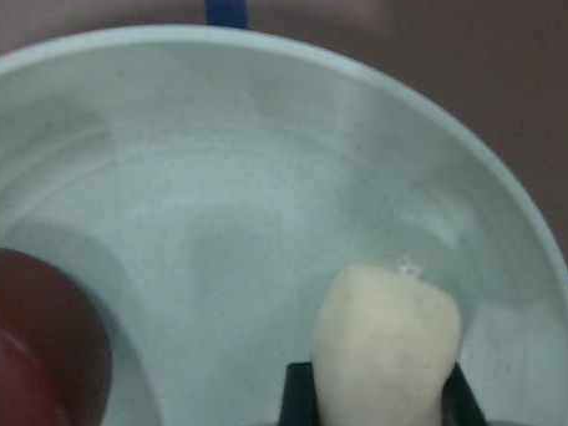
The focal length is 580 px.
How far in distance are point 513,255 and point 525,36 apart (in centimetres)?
5.7

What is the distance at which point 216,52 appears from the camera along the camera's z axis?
126 millimetres

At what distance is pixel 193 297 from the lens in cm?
16.5

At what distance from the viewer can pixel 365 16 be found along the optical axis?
0.469ft

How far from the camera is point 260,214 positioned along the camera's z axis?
0.516 feet

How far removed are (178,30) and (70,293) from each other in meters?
0.074

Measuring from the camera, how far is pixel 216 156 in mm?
151

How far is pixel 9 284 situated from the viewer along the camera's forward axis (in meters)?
0.142

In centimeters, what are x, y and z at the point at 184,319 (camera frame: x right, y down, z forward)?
(-2.8, 3.0, 16.8)

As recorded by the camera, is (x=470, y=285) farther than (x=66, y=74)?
Yes

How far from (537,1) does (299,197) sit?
8.0 centimetres

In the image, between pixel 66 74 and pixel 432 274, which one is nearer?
pixel 66 74

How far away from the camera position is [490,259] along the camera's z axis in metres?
0.150

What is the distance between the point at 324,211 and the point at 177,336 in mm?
56

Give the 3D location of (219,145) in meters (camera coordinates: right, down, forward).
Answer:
(-0.016, -0.018, 0.150)

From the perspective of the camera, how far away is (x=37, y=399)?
0.133 metres

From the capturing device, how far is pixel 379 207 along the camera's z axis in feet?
0.508

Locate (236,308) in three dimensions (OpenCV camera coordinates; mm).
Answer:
(-13, 27, 166)

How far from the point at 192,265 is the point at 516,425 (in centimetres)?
9.1
